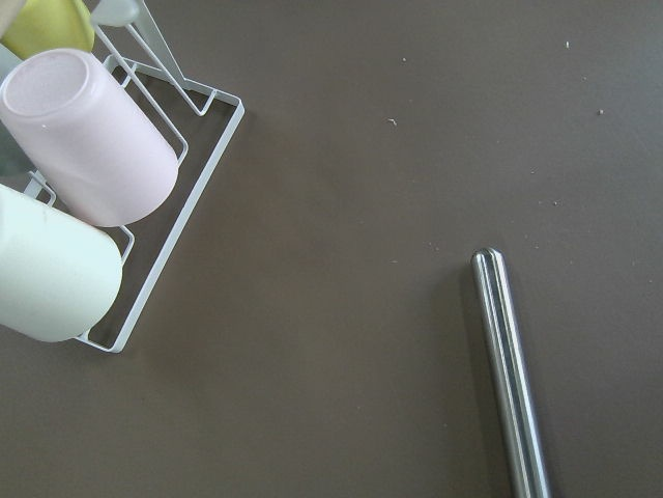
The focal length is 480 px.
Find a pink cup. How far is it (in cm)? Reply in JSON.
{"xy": [84, 132], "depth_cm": 24.5}
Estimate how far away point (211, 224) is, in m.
0.39
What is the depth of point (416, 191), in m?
0.39
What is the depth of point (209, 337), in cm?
36.5
